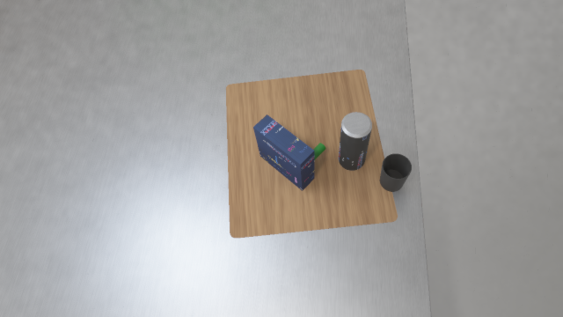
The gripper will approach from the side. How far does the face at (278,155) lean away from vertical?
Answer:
Approximately 0 deg
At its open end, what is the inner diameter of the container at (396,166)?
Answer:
Approximately 0.050 m
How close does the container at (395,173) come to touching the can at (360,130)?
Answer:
Approximately 0.036 m
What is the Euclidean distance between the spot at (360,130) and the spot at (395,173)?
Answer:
Approximately 0.150 m
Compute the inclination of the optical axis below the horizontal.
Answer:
Approximately 61 deg
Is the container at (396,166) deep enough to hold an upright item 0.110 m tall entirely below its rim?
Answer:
No
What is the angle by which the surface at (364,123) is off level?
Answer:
Approximately 1 deg
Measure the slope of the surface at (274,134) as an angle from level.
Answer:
Approximately 0 deg
